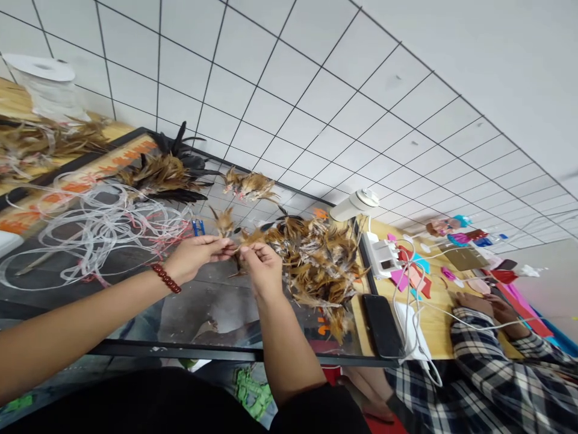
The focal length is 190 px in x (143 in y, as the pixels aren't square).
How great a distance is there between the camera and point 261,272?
301 mm

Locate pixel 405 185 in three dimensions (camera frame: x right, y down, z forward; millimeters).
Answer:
(410, -147, 697)

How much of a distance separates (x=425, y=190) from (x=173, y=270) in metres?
0.833

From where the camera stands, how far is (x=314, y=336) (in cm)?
37.8

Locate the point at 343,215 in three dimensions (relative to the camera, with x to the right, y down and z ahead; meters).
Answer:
(0.191, -0.008, 0.687)

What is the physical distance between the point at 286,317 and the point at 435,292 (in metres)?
0.721

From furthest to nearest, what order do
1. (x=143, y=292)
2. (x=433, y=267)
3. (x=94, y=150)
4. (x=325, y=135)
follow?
(x=433, y=267) > (x=325, y=135) > (x=94, y=150) > (x=143, y=292)

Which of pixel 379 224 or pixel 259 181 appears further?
pixel 379 224

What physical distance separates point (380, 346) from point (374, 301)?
121mm

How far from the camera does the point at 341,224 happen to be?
0.713 m

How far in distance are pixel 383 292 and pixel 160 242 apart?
593mm

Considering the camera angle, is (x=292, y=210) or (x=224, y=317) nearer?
(x=292, y=210)

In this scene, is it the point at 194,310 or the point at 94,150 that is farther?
the point at 194,310

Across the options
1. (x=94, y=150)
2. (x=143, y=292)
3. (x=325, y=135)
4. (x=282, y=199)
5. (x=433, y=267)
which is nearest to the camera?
(x=143, y=292)

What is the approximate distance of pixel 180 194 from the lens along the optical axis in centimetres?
38.0

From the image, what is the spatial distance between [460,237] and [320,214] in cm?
65.1

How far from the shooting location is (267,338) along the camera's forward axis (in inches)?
11.38

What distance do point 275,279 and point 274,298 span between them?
0.036m

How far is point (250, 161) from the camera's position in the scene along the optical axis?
0.602 meters

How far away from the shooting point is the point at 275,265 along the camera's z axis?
32.3cm

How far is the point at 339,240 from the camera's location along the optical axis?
454mm

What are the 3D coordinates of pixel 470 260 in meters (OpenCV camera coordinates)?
(0.872, 0.278, 0.966)

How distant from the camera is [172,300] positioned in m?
0.930
